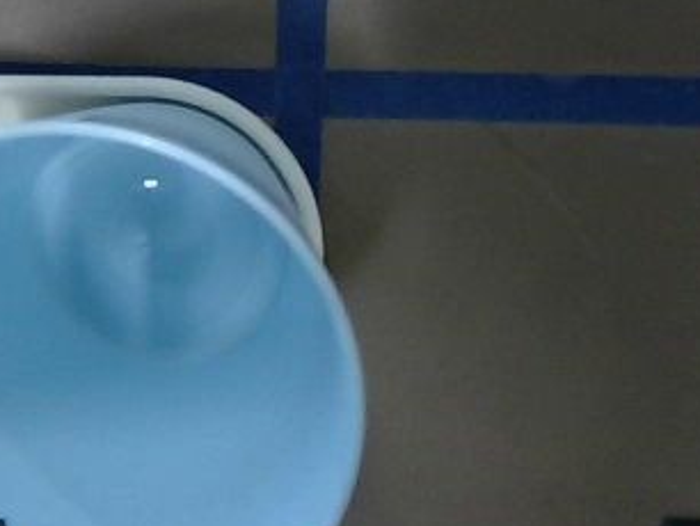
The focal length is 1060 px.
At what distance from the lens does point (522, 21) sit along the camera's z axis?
0.21m

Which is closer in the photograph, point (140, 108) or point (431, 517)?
point (140, 108)

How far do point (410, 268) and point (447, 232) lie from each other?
0.035 ft

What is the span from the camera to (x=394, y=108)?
21.3cm

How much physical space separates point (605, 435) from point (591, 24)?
0.09 meters

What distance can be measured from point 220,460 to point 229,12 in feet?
0.28

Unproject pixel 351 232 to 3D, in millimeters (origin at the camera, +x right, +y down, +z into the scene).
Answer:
(0, -6, 221)

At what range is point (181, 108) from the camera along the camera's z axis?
0.20 m

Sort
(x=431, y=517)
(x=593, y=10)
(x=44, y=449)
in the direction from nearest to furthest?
(x=44, y=449), (x=593, y=10), (x=431, y=517)

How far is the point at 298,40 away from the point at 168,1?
27 millimetres

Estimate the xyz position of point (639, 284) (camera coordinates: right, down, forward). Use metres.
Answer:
(0.059, 0.004, 0.226)

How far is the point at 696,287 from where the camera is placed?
0.744ft

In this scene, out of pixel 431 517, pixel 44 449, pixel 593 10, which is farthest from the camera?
pixel 431 517

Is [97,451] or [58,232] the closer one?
[97,451]

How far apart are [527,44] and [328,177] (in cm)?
4.8

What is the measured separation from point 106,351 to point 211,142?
0.06m

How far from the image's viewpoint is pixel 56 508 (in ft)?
0.57

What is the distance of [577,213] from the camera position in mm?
221

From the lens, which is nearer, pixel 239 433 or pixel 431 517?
pixel 239 433

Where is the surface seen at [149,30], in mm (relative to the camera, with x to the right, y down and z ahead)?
(-40, -46, 207)

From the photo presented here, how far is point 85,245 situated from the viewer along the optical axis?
216 mm

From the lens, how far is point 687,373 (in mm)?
232

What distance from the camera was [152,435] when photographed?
19.7 centimetres
